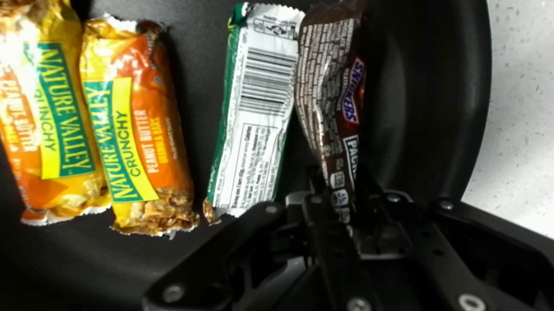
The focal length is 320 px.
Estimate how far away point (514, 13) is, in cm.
19.7
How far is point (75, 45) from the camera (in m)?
0.152
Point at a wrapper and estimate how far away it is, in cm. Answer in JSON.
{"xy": [126, 77], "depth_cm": 15.4}
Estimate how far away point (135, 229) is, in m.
0.182
